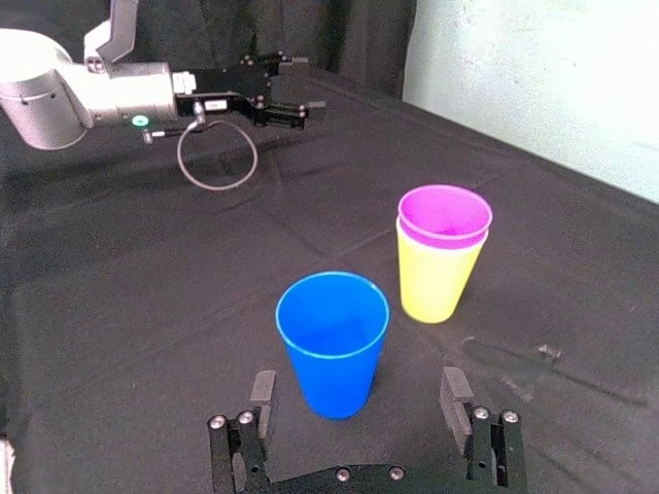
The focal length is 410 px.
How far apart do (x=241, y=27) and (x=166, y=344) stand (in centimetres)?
73.3

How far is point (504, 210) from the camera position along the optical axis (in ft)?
1.456

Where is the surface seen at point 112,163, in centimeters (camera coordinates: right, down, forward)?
(-30.3, -12.4, 55.2)

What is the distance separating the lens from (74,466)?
9.69 inches

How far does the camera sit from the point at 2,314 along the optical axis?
344 millimetres

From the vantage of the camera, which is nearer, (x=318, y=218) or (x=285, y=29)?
(x=318, y=218)

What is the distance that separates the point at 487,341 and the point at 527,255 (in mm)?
121

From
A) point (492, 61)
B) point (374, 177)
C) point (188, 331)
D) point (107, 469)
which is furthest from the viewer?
point (492, 61)

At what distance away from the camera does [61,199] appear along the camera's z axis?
1.589 feet

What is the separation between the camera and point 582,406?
0.268 meters

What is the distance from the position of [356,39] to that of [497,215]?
65.4 cm

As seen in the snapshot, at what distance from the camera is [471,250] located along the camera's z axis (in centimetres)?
27.0

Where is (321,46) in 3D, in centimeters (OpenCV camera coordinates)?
(-2.6, -45.4, 88.5)

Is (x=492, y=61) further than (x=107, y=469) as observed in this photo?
Yes

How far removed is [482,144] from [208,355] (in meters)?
0.464

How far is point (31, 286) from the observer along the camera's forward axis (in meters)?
0.370

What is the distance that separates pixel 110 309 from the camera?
13.63 inches

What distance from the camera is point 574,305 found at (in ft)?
1.105

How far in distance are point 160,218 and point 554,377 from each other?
1.333ft

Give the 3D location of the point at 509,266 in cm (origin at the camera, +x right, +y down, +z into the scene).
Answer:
(16.3, 1.2, 37.6)

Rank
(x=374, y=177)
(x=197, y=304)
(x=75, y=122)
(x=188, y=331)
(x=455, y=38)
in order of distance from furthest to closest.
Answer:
(x=455, y=38), (x=374, y=177), (x=75, y=122), (x=197, y=304), (x=188, y=331)

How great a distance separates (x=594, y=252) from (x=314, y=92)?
0.552m

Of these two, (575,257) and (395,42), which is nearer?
(575,257)
